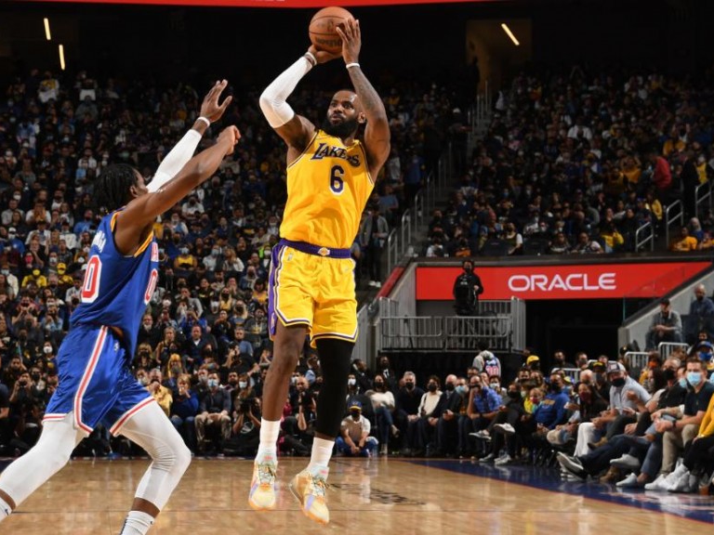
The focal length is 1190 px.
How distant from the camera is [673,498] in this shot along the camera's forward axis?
1177cm

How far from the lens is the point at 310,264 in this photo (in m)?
7.03

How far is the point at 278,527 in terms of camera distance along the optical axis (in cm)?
839

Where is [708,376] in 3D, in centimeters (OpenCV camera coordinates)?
(412, 128, 1410)

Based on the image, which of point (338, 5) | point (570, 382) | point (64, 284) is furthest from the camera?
point (338, 5)

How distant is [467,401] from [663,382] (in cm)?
472

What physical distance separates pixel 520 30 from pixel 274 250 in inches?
1065

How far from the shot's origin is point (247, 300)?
21.6m

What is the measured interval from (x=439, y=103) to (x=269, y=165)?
497cm

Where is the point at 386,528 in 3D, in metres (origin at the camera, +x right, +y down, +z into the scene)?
(0.21, 1.85, 8.43)

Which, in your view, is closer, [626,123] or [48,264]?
[48,264]

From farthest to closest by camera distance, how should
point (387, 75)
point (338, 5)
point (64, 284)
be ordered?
point (387, 75) > point (338, 5) > point (64, 284)

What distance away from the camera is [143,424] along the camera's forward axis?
588cm

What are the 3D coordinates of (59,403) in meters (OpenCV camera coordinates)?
(-1.42, 0.65, 5.61)

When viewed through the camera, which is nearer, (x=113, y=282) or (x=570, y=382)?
(x=113, y=282)

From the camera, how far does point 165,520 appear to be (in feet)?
29.1

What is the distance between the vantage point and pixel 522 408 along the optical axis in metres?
17.3

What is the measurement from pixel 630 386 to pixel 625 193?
1022 cm

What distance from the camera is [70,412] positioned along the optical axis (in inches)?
221

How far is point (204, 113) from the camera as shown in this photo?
21.4ft

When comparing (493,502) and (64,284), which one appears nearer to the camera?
(493,502)

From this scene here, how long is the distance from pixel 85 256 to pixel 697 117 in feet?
44.4

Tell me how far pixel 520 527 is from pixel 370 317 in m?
13.4
